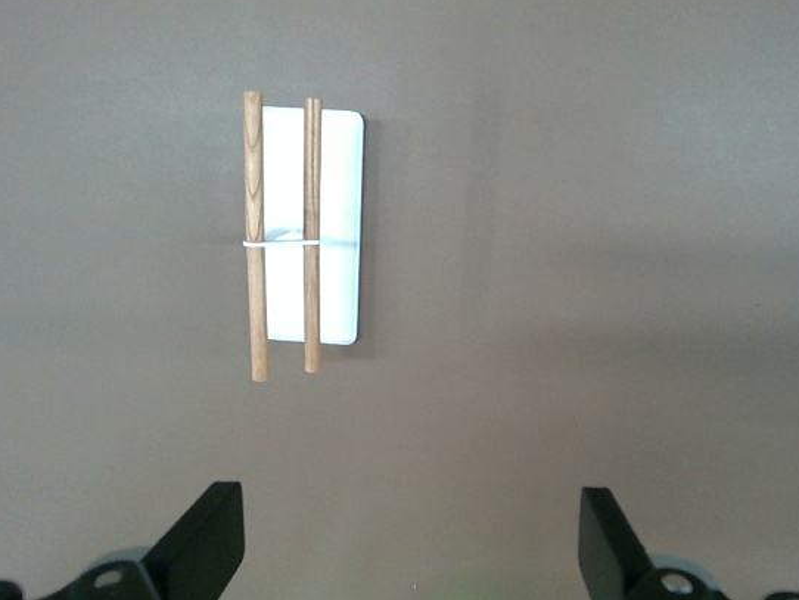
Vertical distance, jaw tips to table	447 mm
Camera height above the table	595 mm
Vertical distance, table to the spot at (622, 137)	0 mm
